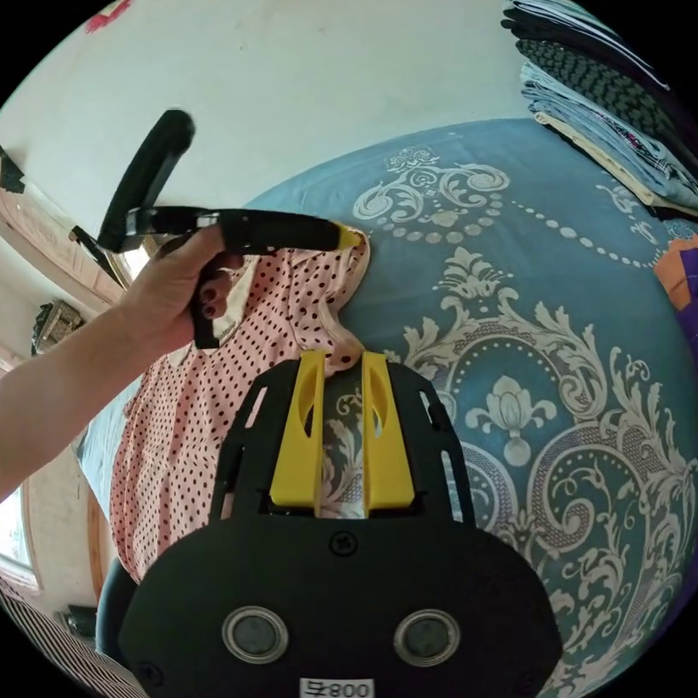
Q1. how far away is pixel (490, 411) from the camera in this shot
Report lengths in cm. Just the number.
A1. 13.6

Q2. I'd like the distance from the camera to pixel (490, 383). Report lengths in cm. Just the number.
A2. 14.3

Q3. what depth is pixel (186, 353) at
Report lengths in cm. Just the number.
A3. 33.6

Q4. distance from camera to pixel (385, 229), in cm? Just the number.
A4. 26.7

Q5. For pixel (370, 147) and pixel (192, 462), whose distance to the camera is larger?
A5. pixel (370, 147)

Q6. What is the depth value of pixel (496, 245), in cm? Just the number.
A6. 18.9

